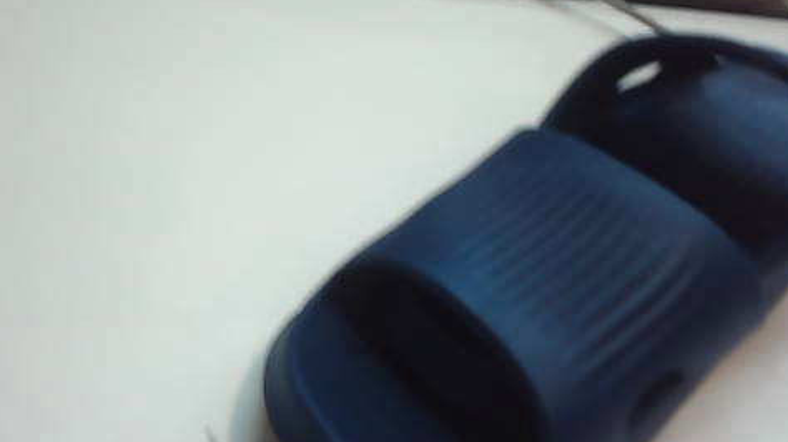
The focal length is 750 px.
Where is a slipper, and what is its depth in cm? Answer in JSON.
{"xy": [489, 361], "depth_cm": 22.8}
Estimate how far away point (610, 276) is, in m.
0.232
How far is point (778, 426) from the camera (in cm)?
28.6
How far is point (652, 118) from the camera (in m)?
0.322
